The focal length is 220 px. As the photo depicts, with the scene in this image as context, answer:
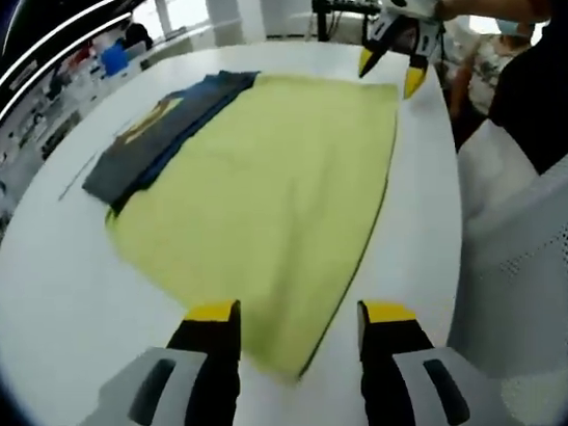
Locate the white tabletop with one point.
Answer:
(50, 297)

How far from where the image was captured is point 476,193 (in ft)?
0.56

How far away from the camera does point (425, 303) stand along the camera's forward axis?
11.5 centimetres

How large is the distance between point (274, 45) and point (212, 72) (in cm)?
24.2

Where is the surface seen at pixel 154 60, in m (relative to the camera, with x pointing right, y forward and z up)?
(-1.960, 2.242, 2.203)

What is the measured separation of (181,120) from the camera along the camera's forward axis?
28.2cm

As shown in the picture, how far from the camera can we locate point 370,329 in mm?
77

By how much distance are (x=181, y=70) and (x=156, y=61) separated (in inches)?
115.43

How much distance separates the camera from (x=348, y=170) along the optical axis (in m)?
0.19

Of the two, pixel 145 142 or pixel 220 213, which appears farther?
pixel 145 142

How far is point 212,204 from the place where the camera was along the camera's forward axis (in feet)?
0.60

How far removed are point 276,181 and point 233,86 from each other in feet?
0.78

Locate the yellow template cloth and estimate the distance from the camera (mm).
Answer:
(273, 188), 185 mm

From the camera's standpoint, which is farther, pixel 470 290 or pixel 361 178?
pixel 361 178

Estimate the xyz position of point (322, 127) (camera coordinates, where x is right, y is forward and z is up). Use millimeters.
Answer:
(41, 228, 94)

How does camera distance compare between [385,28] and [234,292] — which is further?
[385,28]

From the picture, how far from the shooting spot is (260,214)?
17.1 cm

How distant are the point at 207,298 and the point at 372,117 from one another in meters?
0.25

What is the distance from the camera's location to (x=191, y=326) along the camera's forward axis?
0.08 metres
